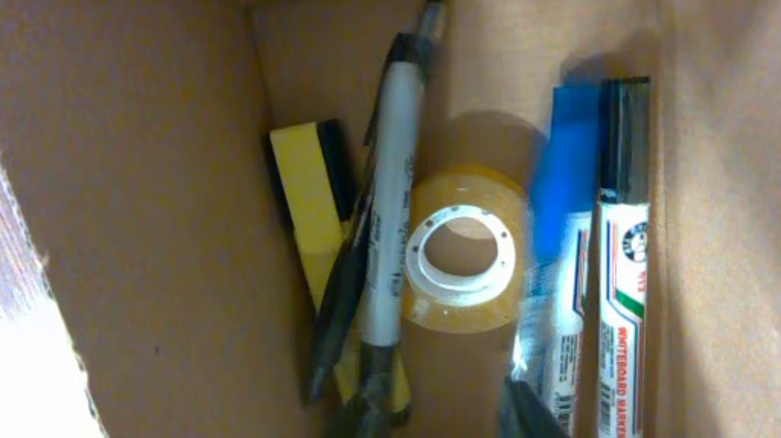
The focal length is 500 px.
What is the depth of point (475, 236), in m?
0.178
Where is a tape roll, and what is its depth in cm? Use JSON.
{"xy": [457, 303], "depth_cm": 16.8}
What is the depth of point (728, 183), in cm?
12.2
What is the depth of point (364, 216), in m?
0.161
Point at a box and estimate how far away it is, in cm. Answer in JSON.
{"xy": [153, 55], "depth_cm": 11.3}
